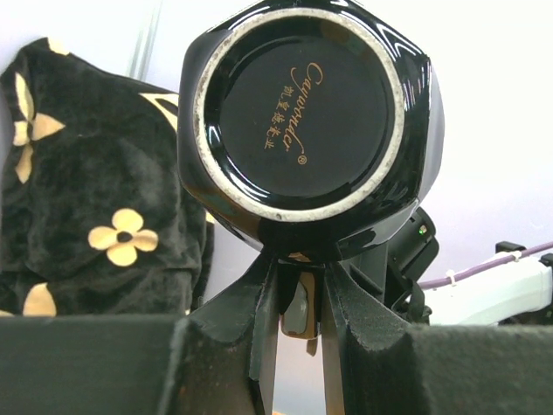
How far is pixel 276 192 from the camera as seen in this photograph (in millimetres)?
88

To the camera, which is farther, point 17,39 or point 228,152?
point 17,39

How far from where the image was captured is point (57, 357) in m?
0.033

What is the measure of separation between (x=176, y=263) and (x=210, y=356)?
68.1cm

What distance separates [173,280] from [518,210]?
66.8 cm

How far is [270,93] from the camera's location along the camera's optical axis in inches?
3.49

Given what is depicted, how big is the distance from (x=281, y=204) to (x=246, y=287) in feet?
0.095

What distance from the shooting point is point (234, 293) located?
98 millimetres

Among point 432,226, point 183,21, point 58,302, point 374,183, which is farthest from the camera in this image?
point 183,21

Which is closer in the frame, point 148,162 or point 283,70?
point 283,70

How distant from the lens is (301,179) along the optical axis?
0.087 m

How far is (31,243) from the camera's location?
2.086 ft

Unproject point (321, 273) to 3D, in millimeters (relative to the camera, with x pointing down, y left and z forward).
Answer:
(22, -15, 123)

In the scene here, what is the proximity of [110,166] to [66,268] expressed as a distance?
0.573ft

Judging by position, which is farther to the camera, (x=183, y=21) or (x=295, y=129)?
(x=183, y=21)

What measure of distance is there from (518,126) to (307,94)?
76.9cm

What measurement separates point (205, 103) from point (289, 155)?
0.023 meters

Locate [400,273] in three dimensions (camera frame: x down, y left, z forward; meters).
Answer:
(0.058, -0.109, 0.323)

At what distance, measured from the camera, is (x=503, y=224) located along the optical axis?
0.704 metres

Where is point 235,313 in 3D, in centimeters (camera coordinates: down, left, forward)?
(2.3, 0.9, 8.4)

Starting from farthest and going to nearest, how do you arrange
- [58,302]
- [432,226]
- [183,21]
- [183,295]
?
[183,21], [183,295], [58,302], [432,226]

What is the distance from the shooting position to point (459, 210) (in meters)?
0.716

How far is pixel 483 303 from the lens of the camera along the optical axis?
0.373 m
